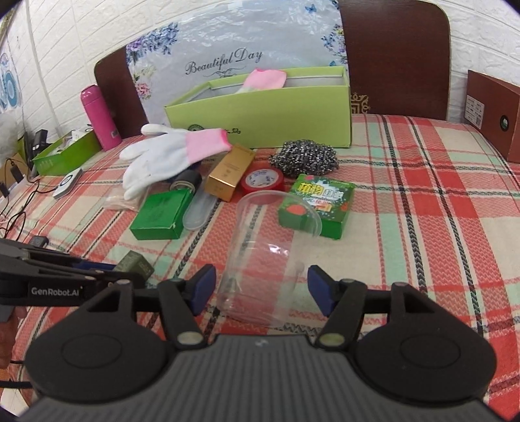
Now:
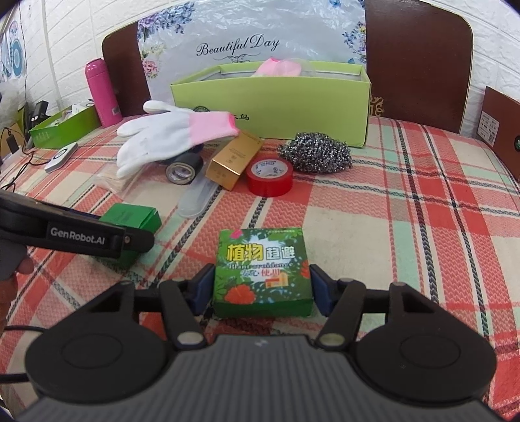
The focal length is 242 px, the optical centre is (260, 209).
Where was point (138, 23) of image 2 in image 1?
[126, 47]
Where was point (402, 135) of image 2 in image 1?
[388, 130]
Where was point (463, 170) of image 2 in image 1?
[450, 156]
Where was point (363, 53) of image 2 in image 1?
[343, 54]
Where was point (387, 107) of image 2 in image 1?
[372, 104]
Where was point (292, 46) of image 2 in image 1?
[275, 56]
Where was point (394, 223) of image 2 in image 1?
[381, 216]
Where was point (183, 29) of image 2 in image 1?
[170, 50]
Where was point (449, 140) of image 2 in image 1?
[436, 128]
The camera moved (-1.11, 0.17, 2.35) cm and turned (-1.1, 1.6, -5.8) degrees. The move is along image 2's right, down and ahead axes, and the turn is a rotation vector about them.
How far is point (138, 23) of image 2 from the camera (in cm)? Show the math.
Same point in image 1: (126, 47)
Lens distortion: too large to triangulate
Estimated depth ≈ 38.7 cm
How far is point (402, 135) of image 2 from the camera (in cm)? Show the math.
Same point in image 1: (388, 130)
Lens distortion: too large to triangulate
Estimated depth ≈ 30.9 cm
